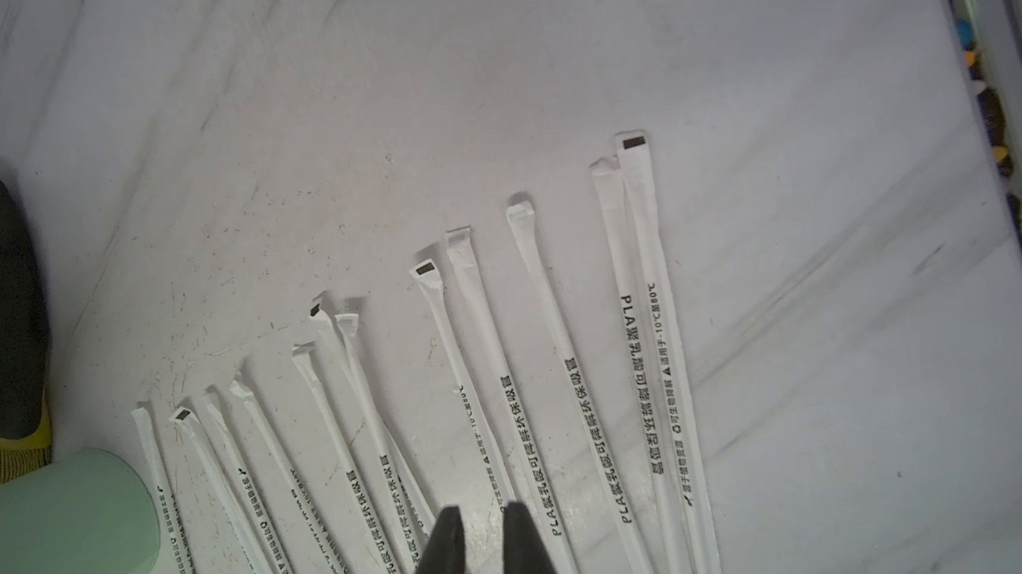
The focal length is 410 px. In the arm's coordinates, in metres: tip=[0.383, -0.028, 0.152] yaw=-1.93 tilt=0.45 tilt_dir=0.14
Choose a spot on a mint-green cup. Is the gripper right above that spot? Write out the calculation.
Mint-green cup: pixel (26, 556)
Going straight down, the gripper lands at: (536, 375)
Error right in the picture ~ -0.286 m
Error up in the picture ~ -0.102 m
Picture right, in the arm's axes = (cos(yaw), sin(yaw)) = (cos(-1.93), sin(-1.93)) = (-0.352, -0.936)
Picture up, in the arm's axes = (-sin(yaw), cos(yaw)) = (0.936, -0.352)
Move = error right * picture right + error up * picture up = -0.286 * (-0.352, -0.936) + (-0.102) * (0.936, -0.352) = (0.005, 0.304) m
Target = tip + move = (0.383, -0.028) + (0.005, 0.304) = (0.388, 0.276) m
Distance to move = sqrt(0.005**2 + 0.304**2) = 0.304 m
Lined up (within 0.02 m)? 0.304 >= 0.02, so no
